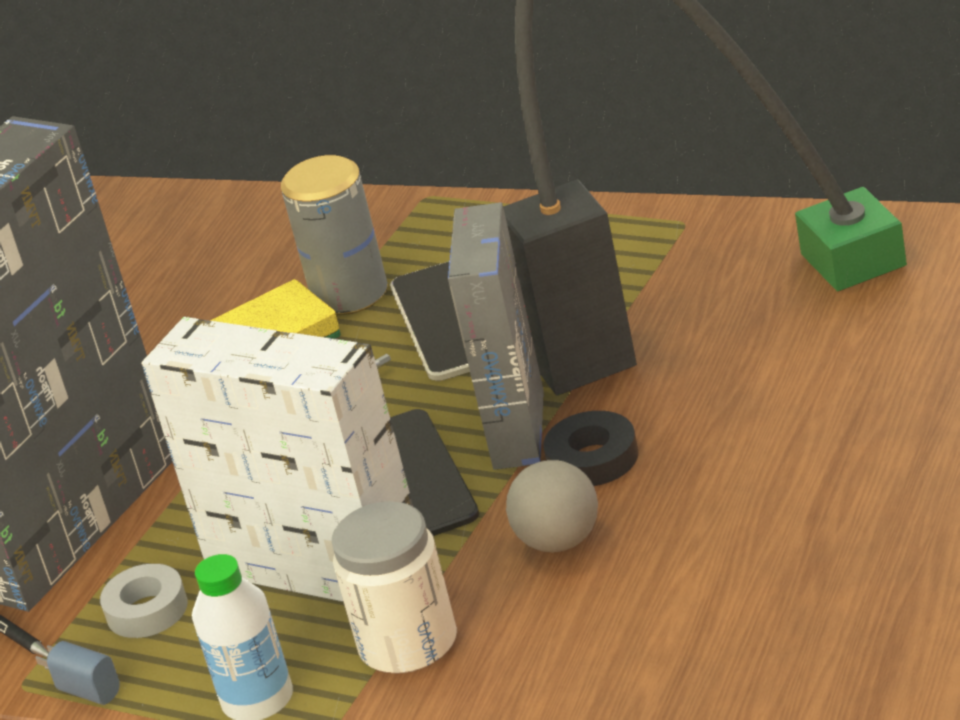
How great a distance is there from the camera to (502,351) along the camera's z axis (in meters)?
2.070

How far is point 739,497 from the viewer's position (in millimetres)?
2052

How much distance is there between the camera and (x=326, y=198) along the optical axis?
228.2 cm

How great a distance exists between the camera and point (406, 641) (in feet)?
6.364

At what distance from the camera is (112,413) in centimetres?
214.9

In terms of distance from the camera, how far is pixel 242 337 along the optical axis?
198.6cm

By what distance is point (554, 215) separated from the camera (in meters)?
2.136

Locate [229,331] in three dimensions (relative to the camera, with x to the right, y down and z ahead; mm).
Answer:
(-179, -20, 1995)

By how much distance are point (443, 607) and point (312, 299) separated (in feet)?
1.496

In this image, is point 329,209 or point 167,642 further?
point 329,209

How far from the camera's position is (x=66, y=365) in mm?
2093

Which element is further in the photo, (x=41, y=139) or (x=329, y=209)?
(x=329, y=209)

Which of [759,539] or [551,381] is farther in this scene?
[551,381]

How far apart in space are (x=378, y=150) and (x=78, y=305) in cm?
202.5

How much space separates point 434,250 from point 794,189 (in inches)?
57.90

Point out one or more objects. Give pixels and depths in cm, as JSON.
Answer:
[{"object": "ball", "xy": [552, 506], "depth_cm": 199.8}]

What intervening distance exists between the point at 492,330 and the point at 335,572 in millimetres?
212

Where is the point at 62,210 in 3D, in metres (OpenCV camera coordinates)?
(-0.308, -0.110, 2.060)
